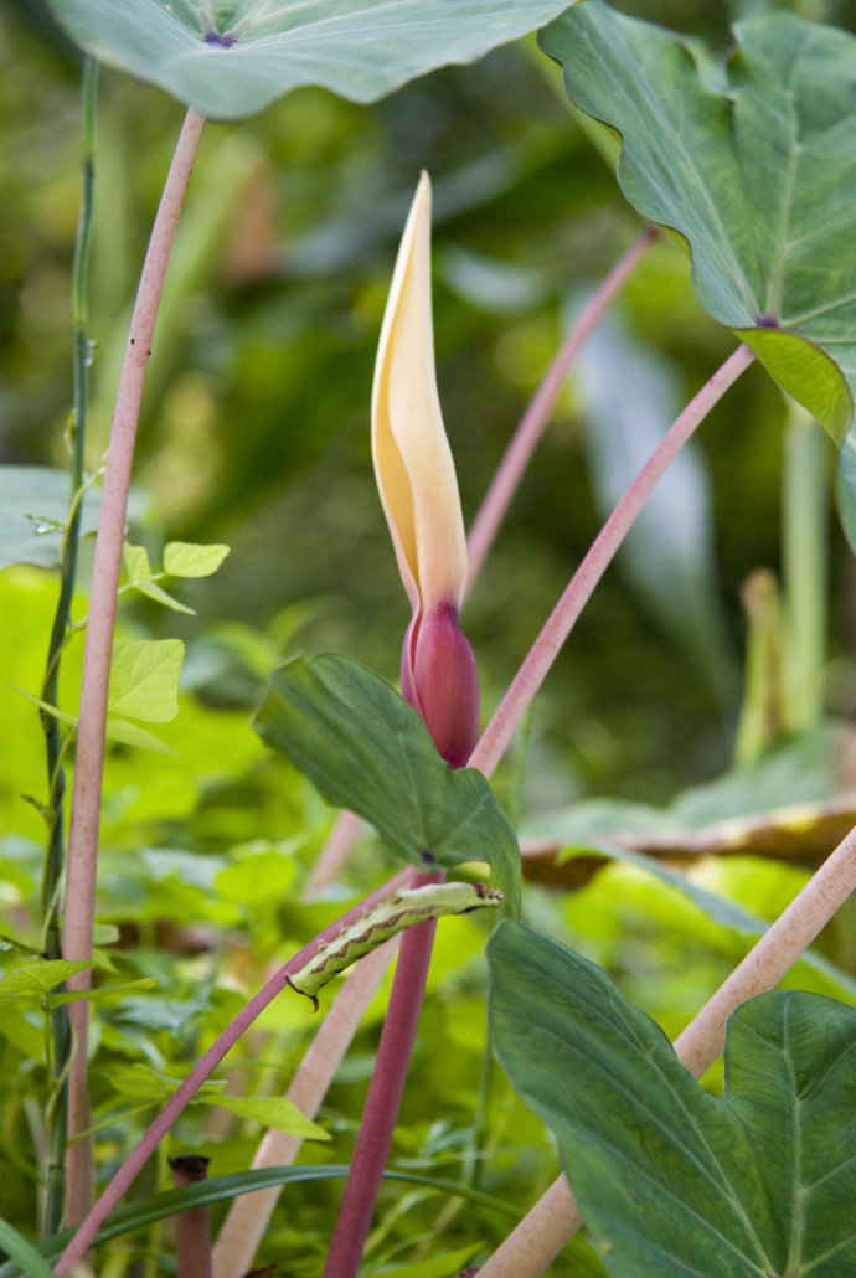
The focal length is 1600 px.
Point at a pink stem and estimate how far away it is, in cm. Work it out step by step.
Location: (101, 659)
Opposite edges: (71, 1220), (194, 116)
Size in the image = sqrt((194 - 71)**2 + (1220 - 116)**2) = 1111 px
Actual size ~ 39.0 cm
Distance = focal length * actual size / size in the image = 1600 * 39.0 / 1111 = 56.2 cm
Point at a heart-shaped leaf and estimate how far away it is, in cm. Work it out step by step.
Location: (385, 768)
Opposite edges: (272, 674), (517, 881)
Size in the image = sqrt((517 - 272)**2 + (881 - 674)**2) = 321 px
Actual size ~ 9.8 cm
Distance = focal length * actual size / size in the image = 1600 * 9.8 / 321 = 48.8 cm
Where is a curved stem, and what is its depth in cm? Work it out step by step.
Location: (58, 638)
Opposite edges: (50, 1228), (86, 66)
Size in the image = sqrt((86 - 50)**2 + (1228 - 66)**2) = 1163 px
Actual size ~ 41.7 cm
Distance = focal length * actual size / size in the image = 1600 * 41.7 / 1163 = 57.4 cm
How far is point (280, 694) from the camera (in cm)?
47.6
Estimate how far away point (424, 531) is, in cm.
56.8
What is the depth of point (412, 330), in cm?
57.3
